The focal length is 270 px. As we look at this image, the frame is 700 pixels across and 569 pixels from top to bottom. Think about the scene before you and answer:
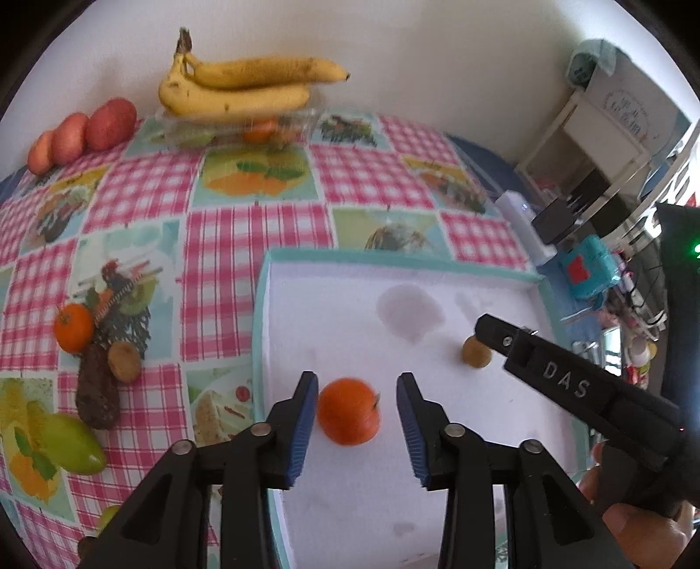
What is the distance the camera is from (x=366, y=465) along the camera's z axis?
153mm

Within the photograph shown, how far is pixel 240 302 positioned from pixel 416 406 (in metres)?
0.143

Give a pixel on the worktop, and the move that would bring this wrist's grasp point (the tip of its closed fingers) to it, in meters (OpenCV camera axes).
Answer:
(245, 245), offset (-0.085, -0.084, 0.064)

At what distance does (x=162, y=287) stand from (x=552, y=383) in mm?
238

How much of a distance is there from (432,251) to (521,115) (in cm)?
48.3

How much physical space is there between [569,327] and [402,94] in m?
0.452

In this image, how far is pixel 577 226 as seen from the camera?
0.842ft

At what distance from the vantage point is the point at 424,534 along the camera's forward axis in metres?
0.137

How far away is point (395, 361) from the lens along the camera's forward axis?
0.625 feet

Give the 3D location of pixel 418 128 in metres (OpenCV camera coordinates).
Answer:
(0.109, -0.310, 0.377)

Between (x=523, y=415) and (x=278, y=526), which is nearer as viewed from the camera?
(x=278, y=526)

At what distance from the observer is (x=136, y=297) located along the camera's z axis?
0.498 ft

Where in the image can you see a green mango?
(72,444)

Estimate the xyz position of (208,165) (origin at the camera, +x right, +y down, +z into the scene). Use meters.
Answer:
(-0.150, -0.146, 0.217)

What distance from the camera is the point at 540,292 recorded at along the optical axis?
0.260 meters

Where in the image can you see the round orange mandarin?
(348, 411)

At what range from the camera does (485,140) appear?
449 mm

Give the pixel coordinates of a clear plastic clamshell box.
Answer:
(245, 127)

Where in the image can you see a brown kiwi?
(124, 361)

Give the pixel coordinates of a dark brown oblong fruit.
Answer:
(97,394)

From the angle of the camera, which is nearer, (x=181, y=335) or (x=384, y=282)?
(x=181, y=335)

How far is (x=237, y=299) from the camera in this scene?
7.01 inches

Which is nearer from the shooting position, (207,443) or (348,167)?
(207,443)
